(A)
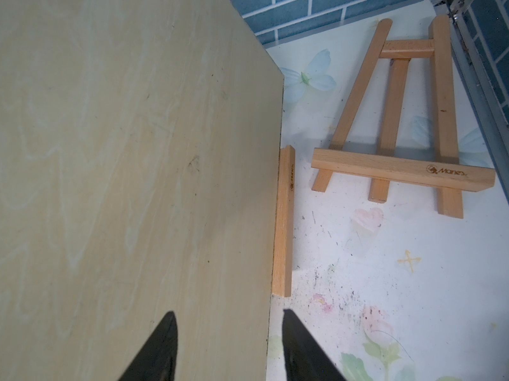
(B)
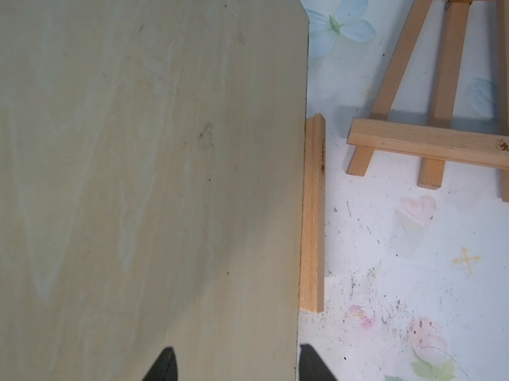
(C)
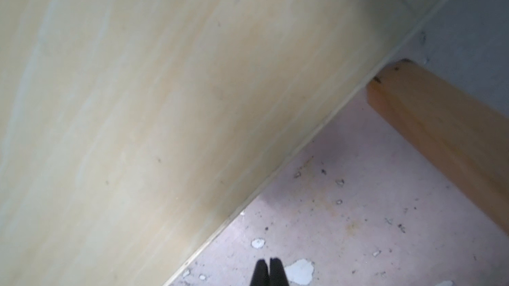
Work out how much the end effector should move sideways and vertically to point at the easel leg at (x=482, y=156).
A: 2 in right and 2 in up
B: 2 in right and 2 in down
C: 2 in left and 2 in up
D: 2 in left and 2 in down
A
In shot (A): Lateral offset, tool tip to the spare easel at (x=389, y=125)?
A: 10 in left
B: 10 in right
B
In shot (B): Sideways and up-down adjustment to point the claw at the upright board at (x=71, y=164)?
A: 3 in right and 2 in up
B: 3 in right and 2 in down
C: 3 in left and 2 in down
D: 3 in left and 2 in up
D
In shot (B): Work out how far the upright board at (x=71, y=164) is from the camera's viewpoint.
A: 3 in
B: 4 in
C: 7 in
B
